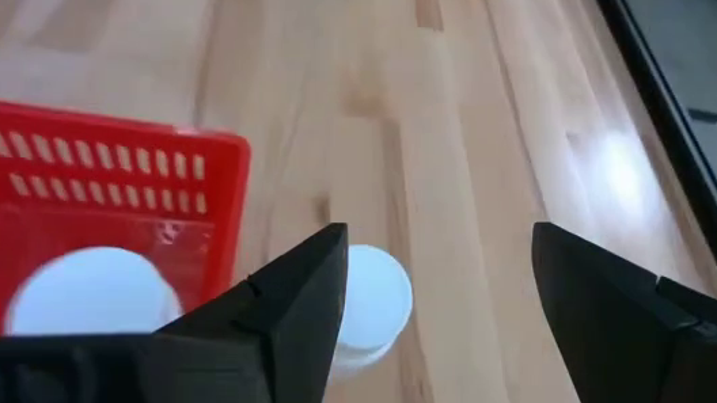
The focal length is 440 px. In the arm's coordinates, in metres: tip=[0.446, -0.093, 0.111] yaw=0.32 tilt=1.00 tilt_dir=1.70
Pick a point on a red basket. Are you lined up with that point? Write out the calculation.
Red basket: pixel (93, 181)
Where the gripper would land, going straight down: (397, 310)
Offset right in the picture ≈ -0.125 m
Offset up in the picture ≈ 0.056 m
Picture right, in the arm's axes = (cos(yaw), sin(yaw)) = (cos(0.32), sin(0.32)) = (0.949, 0.315)
Picture up, in the arm's axes = (-sin(yaw), cos(yaw)) = (-0.315, 0.949)
Move = offset right · picture right + offset up · picture up = -0.125 · (0.949, 0.315) + 0.056 · (-0.315, 0.949) = (-0.136, 0.014) m
Goal = tip + move = (0.446, -0.093) + (-0.136, 0.014) = (0.310, -0.079) m
Distance to move = √((-0.136)² + 0.014²) = 0.137 m
Lined up (within 0.02 m)? 0.137 ≥ 0.02, so no
